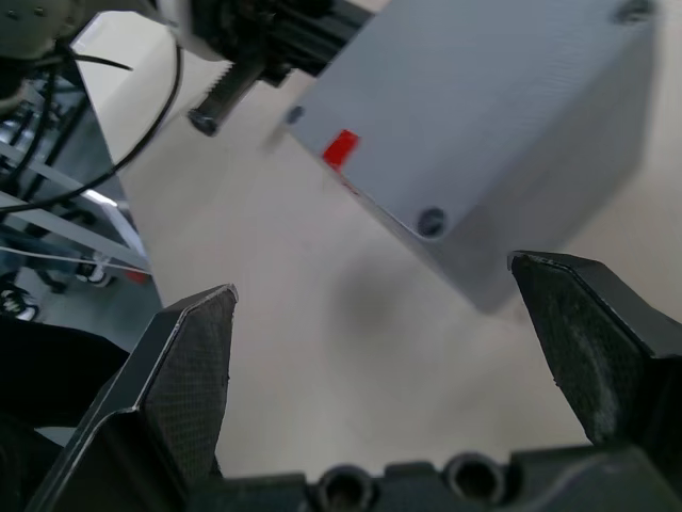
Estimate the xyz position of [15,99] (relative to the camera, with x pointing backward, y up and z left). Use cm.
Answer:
(-24.0, 9.4, 19.5)

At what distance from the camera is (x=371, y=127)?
0.11m

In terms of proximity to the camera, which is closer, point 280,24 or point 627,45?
point 627,45

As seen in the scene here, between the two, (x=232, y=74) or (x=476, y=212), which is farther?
(x=232, y=74)

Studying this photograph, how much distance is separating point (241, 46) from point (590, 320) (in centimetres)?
16.5

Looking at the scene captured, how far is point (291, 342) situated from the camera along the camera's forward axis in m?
0.17

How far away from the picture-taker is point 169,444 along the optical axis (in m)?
0.06

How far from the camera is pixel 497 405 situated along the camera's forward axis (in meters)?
0.12

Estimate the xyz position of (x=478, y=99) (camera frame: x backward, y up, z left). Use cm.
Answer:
(-9.8, 3.8, -3.2)

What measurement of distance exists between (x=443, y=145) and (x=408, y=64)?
0.03m

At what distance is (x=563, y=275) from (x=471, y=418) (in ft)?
0.21

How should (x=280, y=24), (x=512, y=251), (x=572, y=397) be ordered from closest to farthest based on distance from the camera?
(x=572, y=397)
(x=512, y=251)
(x=280, y=24)

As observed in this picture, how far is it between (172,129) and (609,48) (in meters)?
0.27

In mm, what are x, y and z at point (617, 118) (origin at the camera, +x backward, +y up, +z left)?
(-104, 35, -69)

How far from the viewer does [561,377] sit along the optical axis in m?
0.08

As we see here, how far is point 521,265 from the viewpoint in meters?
0.10

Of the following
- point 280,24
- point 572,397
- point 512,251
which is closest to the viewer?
point 572,397

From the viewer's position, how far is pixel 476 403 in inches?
4.89

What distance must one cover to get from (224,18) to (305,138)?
0.08 m

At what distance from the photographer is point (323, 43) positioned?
164 millimetres

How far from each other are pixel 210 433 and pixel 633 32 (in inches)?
4.72

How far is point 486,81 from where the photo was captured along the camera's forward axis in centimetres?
9.9
